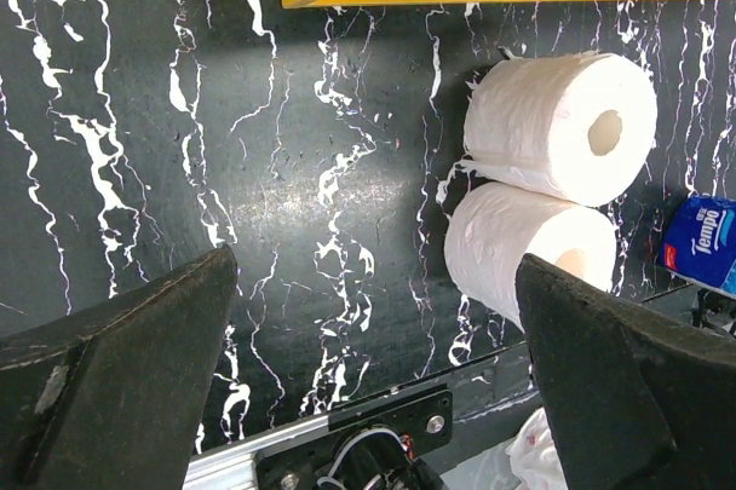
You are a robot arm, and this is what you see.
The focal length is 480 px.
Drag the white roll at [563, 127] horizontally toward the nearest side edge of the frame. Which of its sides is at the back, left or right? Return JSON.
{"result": "left"}
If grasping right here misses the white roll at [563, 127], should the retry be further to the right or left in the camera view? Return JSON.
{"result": "right"}
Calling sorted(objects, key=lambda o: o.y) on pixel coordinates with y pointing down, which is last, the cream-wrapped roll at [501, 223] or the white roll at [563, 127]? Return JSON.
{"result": "the cream-wrapped roll"}
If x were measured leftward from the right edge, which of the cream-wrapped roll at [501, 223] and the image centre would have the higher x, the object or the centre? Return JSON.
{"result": "the centre"}
